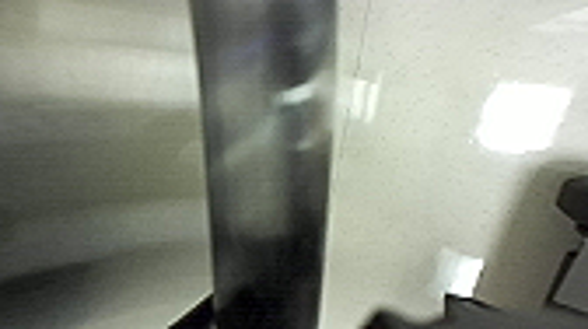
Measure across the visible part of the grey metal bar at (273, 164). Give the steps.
Actual size ≈ 3.2 cm
Opposite edges: (208, 164), (327, 164)
Apparent size = 327 - 208 = 119 px
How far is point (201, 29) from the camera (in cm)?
7.8
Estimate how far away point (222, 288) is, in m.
0.10
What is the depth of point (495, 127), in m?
0.70
